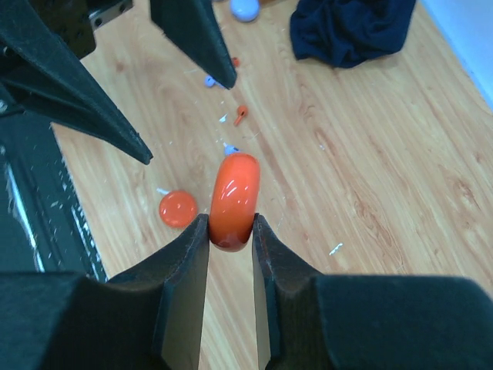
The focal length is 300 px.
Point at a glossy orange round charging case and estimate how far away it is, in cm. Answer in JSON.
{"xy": [236, 186], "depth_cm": 13.1}
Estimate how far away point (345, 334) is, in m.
0.031
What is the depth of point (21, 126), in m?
0.400
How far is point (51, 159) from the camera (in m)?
0.396
